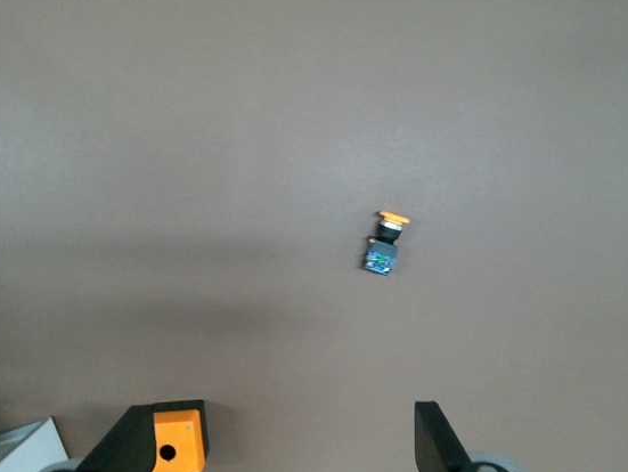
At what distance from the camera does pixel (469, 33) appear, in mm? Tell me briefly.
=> The estimated depth of pixel (469, 33) from the camera is 559 millimeters.
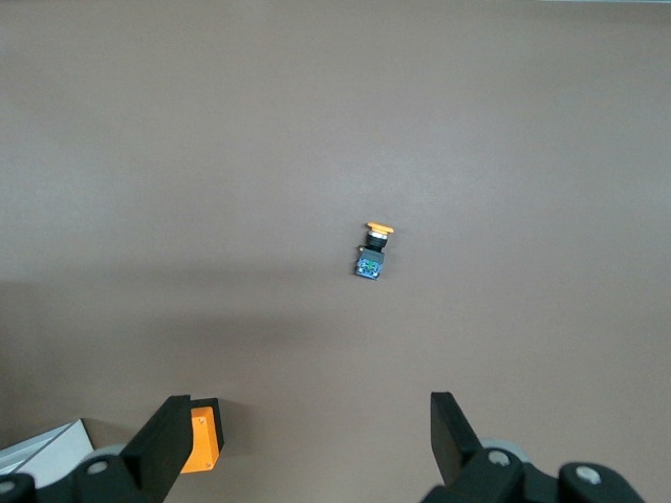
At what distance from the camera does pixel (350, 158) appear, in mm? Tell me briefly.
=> The estimated depth of pixel (350, 158) from the camera is 589 millimeters.
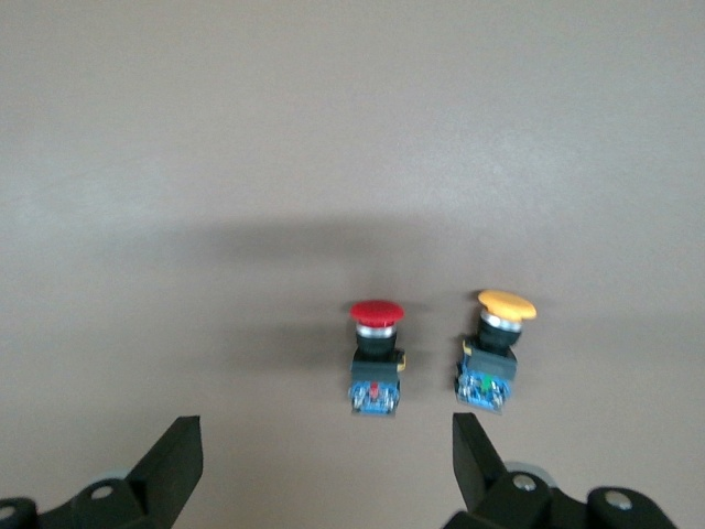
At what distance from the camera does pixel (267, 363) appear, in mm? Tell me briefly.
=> The estimated depth of pixel (267, 363) from the camera is 338 millimeters.
